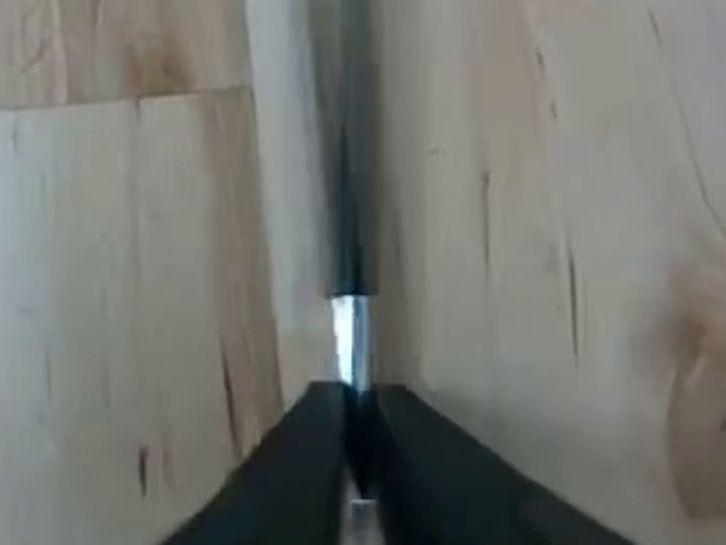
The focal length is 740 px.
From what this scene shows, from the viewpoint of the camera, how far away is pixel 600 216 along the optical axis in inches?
3.76

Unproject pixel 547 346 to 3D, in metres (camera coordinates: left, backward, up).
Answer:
(-0.022, -0.091, -0.009)

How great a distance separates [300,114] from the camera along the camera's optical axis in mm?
90

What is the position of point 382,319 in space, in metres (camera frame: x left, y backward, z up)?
(-0.002, -0.089, -0.006)

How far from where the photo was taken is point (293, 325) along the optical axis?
88 mm

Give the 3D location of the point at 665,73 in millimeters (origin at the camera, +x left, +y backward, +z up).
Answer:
(-38, -98, 25)

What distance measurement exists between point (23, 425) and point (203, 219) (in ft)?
0.112

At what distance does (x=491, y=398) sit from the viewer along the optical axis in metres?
0.090

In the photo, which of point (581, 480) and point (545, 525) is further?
point (581, 480)

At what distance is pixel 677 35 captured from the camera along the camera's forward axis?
0.098 metres

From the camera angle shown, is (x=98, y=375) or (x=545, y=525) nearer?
(x=545, y=525)

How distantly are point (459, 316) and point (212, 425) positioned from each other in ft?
0.107

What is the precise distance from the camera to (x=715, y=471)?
94 mm

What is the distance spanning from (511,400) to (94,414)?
0.167ft

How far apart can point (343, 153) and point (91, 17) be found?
37 millimetres

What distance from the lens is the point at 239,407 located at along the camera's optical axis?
0.285 feet

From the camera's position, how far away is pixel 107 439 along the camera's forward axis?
88mm

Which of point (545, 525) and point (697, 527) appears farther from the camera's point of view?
point (697, 527)

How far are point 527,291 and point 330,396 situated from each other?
0.027 m

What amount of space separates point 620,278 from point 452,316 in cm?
2.2

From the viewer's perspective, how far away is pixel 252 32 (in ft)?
0.300
